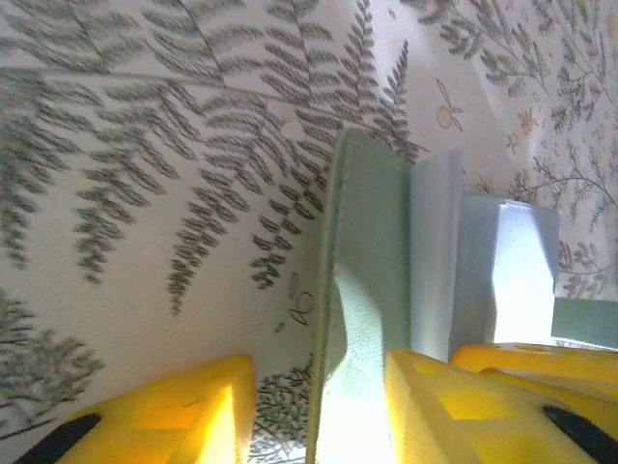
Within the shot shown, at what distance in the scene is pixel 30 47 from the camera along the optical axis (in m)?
0.068

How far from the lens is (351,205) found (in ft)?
0.359

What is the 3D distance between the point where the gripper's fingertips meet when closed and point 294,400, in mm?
18

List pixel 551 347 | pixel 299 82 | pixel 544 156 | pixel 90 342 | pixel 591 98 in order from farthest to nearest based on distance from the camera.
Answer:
pixel 591 98 > pixel 544 156 > pixel 551 347 > pixel 299 82 > pixel 90 342

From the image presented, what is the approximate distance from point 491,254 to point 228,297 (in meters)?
0.116

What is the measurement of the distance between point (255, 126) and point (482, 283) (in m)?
0.114

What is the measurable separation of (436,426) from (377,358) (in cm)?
5.8

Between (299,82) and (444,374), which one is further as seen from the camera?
(299,82)

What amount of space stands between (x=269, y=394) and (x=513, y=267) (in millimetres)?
125

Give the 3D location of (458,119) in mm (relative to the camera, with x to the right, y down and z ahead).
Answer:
(56, -44, 144)

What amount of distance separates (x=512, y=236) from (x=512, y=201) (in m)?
0.015

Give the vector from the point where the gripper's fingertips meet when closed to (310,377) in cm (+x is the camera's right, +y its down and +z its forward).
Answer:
(-0.2, 0.7, 1.4)

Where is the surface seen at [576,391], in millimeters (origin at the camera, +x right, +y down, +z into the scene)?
(56, 34, 79)

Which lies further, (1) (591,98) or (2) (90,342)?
(1) (591,98)

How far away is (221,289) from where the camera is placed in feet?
0.299

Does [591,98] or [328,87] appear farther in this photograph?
[591,98]

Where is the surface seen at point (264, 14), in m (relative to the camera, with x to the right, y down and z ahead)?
(-0.012, -0.055, 0.095)

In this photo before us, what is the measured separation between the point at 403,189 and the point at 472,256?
0.162ft

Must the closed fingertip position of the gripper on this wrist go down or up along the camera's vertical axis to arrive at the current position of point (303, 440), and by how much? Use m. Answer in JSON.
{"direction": "down", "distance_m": 0.025}

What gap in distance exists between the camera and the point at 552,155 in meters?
0.193

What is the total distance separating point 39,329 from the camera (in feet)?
0.230

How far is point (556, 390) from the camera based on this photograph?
8.0 centimetres

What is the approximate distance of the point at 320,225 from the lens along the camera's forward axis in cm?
10.8

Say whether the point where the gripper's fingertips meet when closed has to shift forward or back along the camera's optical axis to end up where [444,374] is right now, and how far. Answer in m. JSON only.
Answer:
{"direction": "back", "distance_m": 0.018}

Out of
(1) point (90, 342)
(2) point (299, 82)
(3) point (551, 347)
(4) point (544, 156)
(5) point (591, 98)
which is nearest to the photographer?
(1) point (90, 342)

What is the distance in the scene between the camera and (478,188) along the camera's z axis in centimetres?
15.4

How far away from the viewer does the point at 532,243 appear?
177 millimetres
